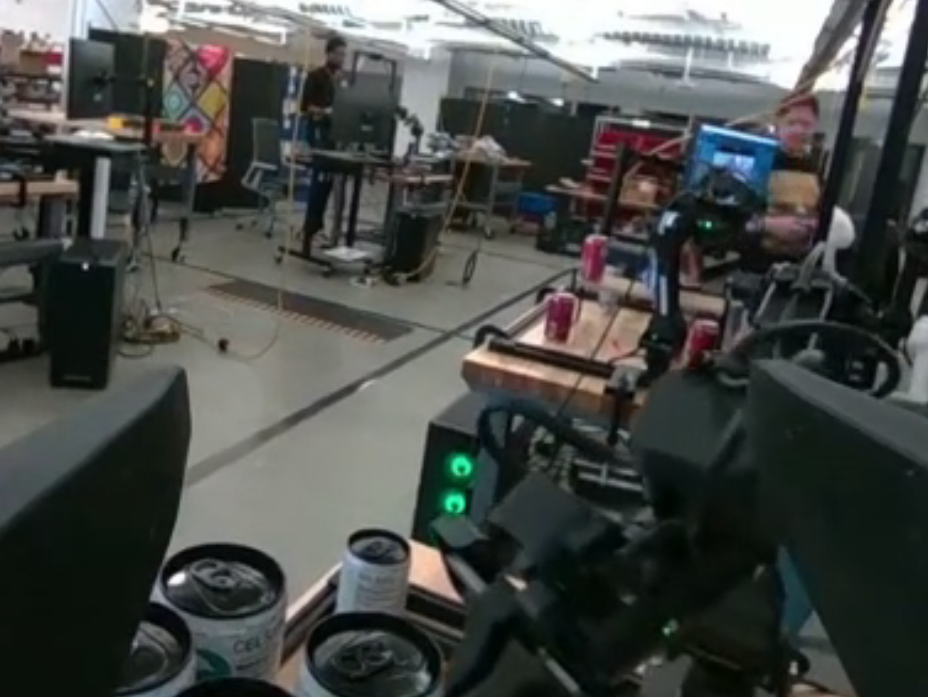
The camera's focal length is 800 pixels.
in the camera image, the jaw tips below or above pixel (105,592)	above
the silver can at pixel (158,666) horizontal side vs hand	left
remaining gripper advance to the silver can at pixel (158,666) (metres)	0.124
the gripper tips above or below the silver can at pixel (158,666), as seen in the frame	above
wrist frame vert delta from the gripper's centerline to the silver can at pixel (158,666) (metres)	down: 0.178
